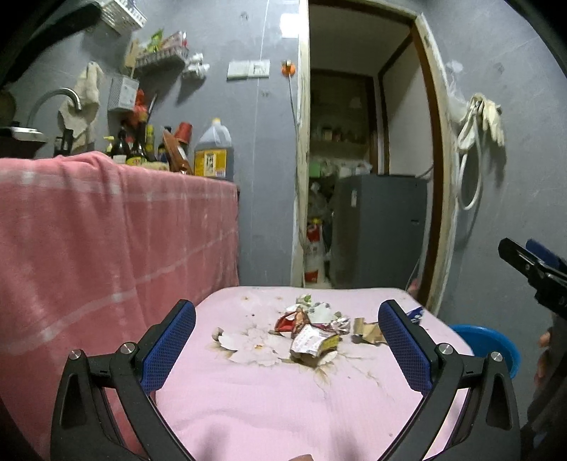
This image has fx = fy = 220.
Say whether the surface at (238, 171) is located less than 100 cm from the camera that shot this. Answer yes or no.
yes
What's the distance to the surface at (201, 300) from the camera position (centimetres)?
44.0
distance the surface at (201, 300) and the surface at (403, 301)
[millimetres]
438
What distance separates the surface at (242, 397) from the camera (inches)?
7.3
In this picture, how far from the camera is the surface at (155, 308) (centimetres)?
26.2
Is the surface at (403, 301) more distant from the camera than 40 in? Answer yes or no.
no
